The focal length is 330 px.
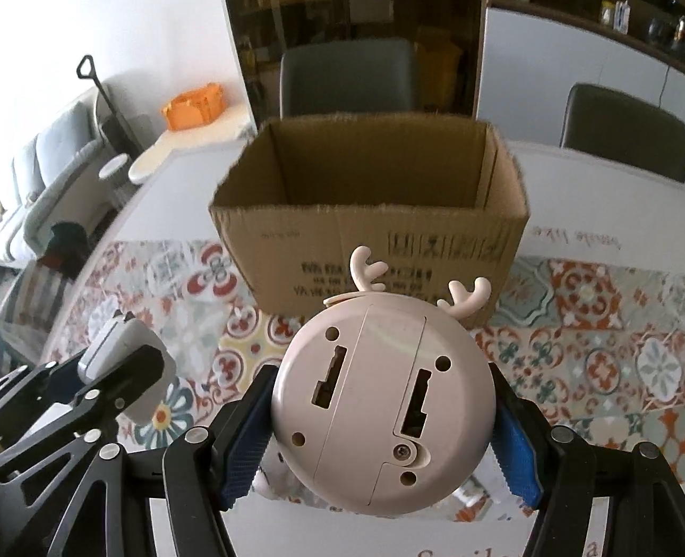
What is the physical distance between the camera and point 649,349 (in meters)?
0.240

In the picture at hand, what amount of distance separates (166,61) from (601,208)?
1931 mm

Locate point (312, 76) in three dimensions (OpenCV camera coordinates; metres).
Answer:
(-0.095, -0.545, 0.764)

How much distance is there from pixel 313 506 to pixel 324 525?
1.9 centimetres

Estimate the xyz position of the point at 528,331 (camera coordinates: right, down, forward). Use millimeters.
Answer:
(186, 53, 289)

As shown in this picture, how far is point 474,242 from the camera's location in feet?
0.663

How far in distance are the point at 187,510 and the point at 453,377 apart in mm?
74

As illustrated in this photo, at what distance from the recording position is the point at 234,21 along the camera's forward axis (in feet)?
2.757

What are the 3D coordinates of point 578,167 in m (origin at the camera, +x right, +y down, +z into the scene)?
(0.411, -0.202, 0.446)

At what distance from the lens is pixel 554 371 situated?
0.258 metres

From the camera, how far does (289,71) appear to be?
75.9cm

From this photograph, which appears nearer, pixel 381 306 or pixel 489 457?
pixel 381 306

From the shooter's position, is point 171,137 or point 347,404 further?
point 171,137

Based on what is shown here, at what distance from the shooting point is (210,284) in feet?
1.267

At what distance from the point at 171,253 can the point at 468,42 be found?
1070 millimetres

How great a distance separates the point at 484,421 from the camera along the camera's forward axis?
0.079 m

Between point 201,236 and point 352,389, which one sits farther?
point 201,236

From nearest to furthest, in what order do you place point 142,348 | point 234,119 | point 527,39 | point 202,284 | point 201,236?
point 142,348
point 202,284
point 201,236
point 527,39
point 234,119

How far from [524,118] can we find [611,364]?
88.4cm

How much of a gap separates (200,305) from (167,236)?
17.2 centimetres

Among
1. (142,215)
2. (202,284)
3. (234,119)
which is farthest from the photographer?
(234,119)

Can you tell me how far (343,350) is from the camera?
9.4 centimetres

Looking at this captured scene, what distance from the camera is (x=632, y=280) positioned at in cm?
29.8
